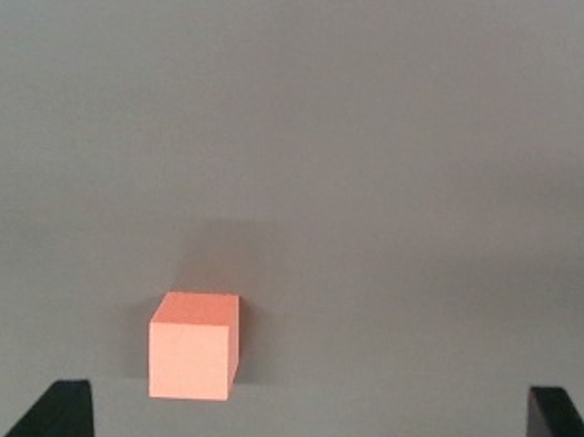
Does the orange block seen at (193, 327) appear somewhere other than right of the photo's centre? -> yes
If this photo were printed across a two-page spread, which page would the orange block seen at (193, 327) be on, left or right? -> left
